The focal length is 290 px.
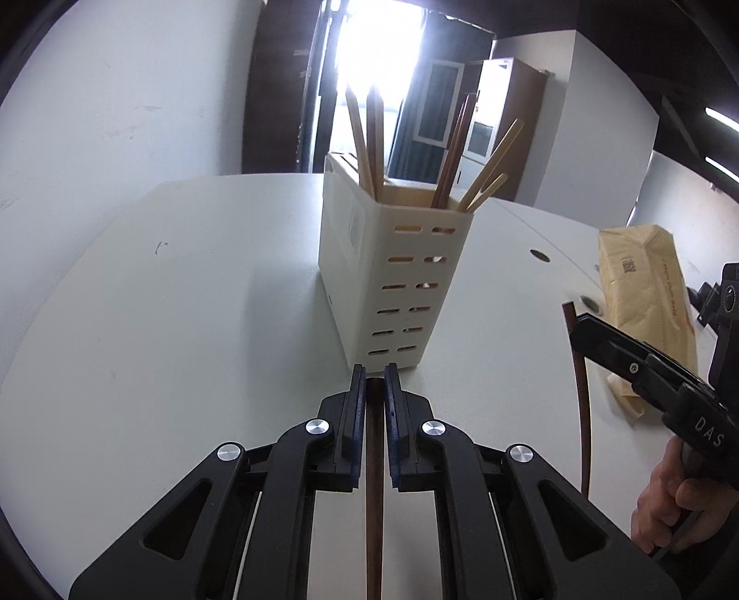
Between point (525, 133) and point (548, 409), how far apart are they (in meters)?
2.465

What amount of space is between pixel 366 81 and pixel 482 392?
10.656 feet

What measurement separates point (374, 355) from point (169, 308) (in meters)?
0.260

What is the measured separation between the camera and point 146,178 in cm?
62.0

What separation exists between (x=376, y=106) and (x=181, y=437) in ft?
1.029

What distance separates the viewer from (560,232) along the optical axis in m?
0.864

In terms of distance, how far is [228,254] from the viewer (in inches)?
15.77

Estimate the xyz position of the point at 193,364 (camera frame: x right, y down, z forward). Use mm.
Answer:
(-177, 64, 240)

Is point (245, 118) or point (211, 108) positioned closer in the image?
point (211, 108)

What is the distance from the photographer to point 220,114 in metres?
1.158

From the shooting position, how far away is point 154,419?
183 mm

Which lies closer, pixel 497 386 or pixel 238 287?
pixel 497 386

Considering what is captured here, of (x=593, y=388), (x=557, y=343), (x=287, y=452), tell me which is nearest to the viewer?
(x=287, y=452)

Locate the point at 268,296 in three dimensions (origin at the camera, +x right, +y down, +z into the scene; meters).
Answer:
(-0.126, -0.004, 0.339)

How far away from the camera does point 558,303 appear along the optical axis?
0.440 metres

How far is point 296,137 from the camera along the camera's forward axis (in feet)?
6.074

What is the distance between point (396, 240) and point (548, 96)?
8.536ft

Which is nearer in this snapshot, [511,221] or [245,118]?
[511,221]

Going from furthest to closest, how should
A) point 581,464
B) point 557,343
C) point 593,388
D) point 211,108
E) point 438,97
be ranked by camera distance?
point 438,97, point 211,108, point 557,343, point 593,388, point 581,464

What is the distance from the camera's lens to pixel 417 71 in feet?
7.358

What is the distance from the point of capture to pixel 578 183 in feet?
6.140

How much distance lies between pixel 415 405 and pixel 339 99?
3.335 m

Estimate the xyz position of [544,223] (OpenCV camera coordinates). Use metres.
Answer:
(0.646, -0.287, 0.883)
